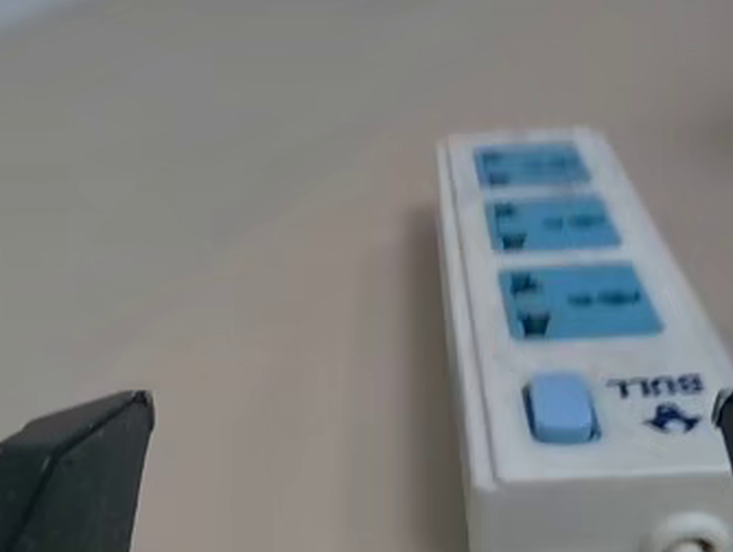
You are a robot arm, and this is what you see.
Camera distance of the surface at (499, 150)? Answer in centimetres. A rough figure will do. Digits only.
28
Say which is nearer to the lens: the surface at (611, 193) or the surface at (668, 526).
surface at (668, 526)
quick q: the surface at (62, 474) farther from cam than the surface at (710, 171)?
nope
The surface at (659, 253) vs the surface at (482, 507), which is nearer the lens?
surface at (482, 507)
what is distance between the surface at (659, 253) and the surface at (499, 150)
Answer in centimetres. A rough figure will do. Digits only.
8
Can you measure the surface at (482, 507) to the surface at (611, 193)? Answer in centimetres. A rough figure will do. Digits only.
12
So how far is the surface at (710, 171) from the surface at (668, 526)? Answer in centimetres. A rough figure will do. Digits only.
21
